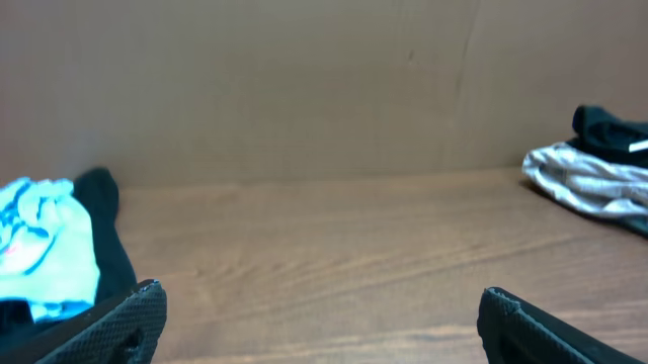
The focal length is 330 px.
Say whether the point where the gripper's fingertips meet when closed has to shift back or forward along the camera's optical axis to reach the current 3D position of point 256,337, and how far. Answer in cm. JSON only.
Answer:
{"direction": "forward", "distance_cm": 21.3}

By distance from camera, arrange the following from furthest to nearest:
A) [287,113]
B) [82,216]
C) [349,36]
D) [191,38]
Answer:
[287,113], [349,36], [191,38], [82,216]

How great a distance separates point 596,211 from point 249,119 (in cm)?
56.7

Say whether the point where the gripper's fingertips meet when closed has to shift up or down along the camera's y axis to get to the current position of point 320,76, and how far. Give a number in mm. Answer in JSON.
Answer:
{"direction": "up", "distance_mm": 212}

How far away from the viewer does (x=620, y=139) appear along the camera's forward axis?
1.712ft

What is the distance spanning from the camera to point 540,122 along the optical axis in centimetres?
67.0

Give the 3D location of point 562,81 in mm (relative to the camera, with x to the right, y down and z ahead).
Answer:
(460, -197, 632)

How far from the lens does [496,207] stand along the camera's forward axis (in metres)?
0.542

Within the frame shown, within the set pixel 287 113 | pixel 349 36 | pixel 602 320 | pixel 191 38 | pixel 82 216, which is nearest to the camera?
pixel 602 320

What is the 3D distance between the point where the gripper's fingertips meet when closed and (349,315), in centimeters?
26.1

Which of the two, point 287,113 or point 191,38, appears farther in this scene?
point 287,113

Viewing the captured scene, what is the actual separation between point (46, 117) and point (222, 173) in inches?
11.03

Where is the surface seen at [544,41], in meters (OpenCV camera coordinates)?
(0.395, -0.255, 0.588)

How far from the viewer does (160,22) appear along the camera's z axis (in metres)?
0.473

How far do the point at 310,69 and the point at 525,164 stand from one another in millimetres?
428

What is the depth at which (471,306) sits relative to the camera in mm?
346

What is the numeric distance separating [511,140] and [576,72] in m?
0.167

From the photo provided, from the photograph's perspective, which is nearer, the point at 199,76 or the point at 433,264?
the point at 433,264

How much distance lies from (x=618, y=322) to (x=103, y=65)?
722 millimetres

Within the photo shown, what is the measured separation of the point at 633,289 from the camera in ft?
1.222

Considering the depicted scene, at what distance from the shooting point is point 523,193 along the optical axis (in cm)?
59.0

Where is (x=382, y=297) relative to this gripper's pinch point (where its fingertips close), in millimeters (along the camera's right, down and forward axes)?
(62, 91, 261)

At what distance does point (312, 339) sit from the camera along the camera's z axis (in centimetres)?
30.8

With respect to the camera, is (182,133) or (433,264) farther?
(182,133)

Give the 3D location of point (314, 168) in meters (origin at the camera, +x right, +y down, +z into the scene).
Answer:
(-0.021, -0.028, 0.633)

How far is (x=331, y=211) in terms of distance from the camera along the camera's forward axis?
1.723 ft

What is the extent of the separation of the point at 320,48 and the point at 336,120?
127mm
